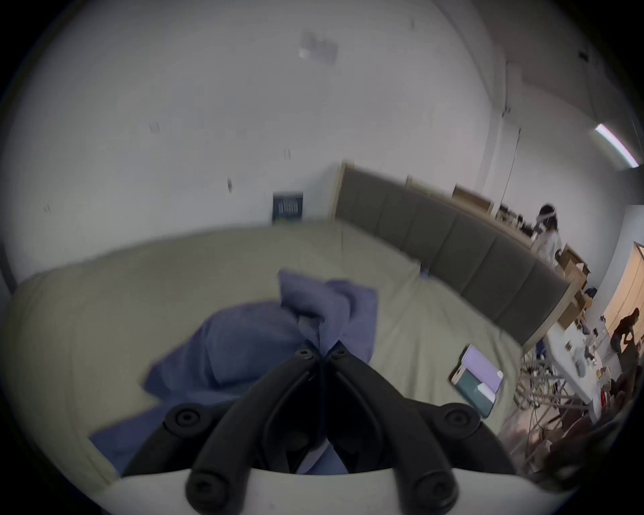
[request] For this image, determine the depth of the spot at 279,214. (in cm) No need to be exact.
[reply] It's 97 cm away.
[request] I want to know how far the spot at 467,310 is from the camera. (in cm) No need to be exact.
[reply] Close to 51 cm.
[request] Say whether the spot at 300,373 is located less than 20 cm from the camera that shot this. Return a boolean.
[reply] true
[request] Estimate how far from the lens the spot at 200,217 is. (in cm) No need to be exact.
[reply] Approximately 73 cm.
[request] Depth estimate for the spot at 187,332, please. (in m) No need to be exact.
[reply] That's 0.32 m.
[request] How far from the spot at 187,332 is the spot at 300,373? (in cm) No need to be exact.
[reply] I get 39 cm.
